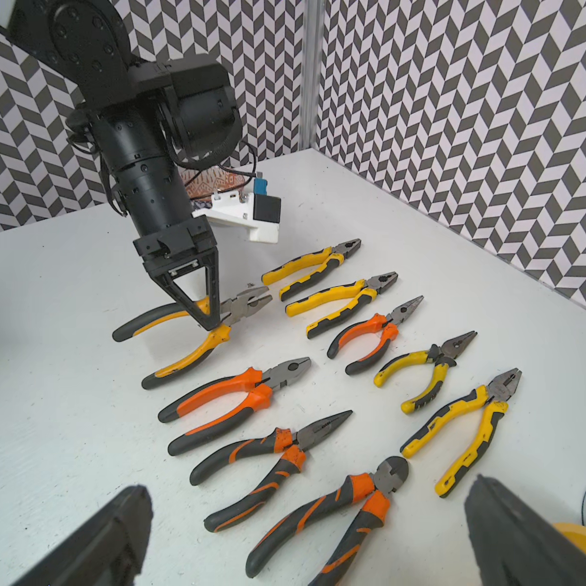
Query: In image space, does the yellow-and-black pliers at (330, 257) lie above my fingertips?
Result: Yep.
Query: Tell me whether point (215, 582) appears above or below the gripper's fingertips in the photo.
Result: Below.
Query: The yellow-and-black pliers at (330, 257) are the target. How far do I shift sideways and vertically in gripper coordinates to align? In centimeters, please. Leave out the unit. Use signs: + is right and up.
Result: [+6.5, -7.5]
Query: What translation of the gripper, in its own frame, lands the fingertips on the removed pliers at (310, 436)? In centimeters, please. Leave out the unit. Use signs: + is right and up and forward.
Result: [+2.2, -15.8, +16.8]
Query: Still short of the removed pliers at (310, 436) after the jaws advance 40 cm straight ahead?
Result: Nope.
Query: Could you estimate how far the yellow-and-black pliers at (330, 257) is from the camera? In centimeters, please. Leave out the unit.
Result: 50.2
